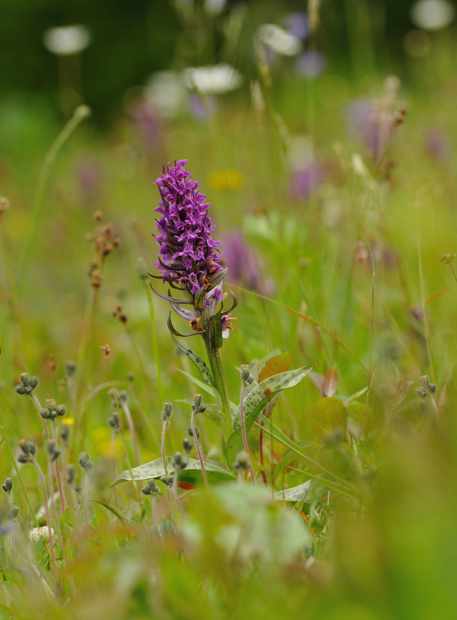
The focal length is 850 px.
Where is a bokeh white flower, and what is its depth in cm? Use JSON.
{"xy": [212, 78], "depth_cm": 68.1}
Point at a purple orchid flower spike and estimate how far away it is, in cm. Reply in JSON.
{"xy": [194, 273], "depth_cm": 36.3}
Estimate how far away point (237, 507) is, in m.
0.281
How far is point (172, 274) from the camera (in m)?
0.369
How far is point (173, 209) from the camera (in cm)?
35.5
